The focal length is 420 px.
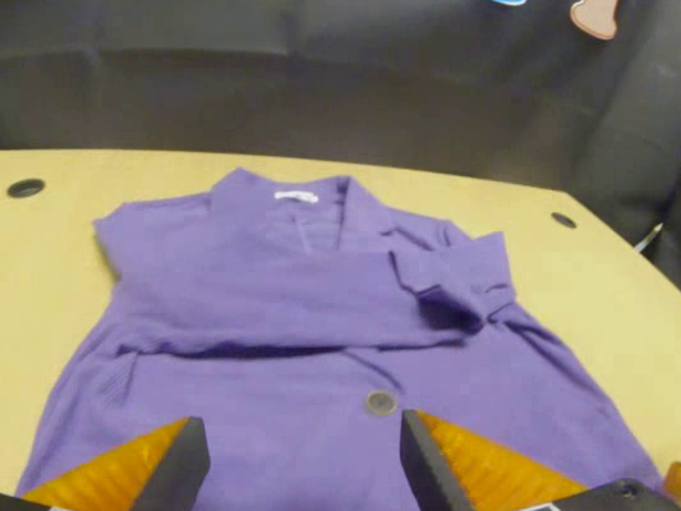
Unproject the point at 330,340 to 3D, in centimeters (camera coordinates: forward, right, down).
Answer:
(31.3, -0.7, 7.5)

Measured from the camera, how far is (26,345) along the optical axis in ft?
0.863

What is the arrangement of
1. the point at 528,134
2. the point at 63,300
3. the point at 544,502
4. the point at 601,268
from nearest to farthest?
the point at 544,502, the point at 63,300, the point at 601,268, the point at 528,134

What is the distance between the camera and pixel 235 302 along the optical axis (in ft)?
1.038

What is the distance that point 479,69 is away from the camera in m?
0.650

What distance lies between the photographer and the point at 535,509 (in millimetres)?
66

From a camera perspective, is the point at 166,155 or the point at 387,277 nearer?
the point at 387,277

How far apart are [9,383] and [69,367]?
6.0 centimetres

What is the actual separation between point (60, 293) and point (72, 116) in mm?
486

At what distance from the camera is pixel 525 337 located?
0.375m

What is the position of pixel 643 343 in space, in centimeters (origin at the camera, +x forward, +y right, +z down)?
(44.2, 42.5, 13.8)

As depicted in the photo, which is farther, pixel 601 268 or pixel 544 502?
pixel 601 268

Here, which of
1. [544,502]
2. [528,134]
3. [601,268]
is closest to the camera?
[544,502]

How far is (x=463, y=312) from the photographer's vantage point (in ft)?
1.208

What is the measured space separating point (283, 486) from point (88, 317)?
0.770 feet

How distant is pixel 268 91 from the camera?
634mm

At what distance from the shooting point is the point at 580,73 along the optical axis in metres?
0.665

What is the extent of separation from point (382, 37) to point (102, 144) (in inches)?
21.59

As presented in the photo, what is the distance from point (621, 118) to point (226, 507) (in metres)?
1.043

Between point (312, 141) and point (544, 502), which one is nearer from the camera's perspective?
point (544, 502)

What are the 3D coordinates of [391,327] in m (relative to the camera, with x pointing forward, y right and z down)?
(0.340, 0.044, 0.069)

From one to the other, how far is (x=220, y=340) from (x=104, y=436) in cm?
12.1

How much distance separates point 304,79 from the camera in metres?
0.630
